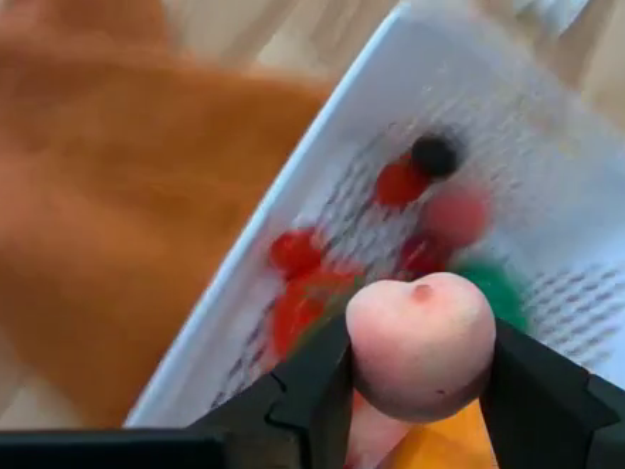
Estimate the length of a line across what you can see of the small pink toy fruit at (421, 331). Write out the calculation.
True size: about 2.9 cm
Edge pixels: (414, 280), (433, 419)
Size in pixels = sqrt((433 - 414)^2 + (419 - 280)^2) = 140 px
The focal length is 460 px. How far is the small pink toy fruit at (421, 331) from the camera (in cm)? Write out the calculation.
Depth = focal length * true size / size in pixels = 460 * 2.9 / 140 = 9.5 cm
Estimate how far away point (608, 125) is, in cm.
32.6
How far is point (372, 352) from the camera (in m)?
0.092
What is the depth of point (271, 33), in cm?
24.6
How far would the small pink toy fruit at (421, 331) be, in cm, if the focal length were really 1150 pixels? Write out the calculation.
Depth = focal length * true size / size in pixels = 1150 * 2.9 / 140 = 23.8 cm
